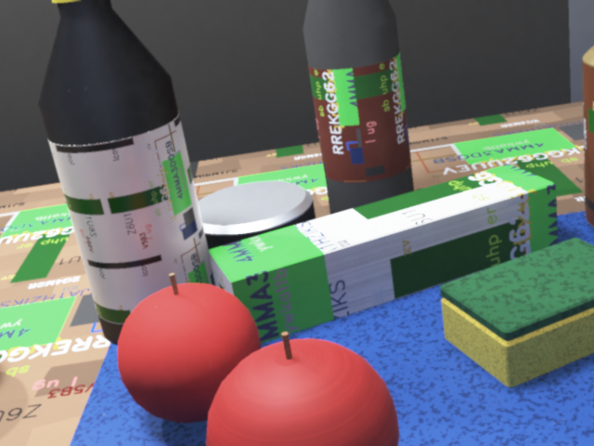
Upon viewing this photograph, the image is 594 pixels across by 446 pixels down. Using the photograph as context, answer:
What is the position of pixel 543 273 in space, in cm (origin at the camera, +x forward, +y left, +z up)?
(39.5, -12.1, -2.5)

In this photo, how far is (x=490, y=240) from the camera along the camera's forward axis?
46.9cm

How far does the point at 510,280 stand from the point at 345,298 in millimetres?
95

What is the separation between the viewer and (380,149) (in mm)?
521

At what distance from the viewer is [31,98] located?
2.694 feet

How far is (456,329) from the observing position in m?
0.396

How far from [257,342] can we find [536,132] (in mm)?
412

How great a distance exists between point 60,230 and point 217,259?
0.246m

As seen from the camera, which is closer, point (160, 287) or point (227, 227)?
point (160, 287)

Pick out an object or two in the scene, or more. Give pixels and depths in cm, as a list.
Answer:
- box (386, 249): 44.6 cm
- sponge (547, 309): 36.4 cm

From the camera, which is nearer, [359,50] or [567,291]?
[567,291]

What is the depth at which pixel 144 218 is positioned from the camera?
0.427 meters

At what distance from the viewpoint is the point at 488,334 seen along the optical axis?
367mm

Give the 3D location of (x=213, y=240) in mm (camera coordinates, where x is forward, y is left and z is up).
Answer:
(512, 52, -11)

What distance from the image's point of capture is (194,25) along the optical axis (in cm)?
80.0

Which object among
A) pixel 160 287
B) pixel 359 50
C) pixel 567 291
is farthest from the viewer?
pixel 359 50

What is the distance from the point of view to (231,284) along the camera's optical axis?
0.421 m

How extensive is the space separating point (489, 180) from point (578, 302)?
14.2 cm
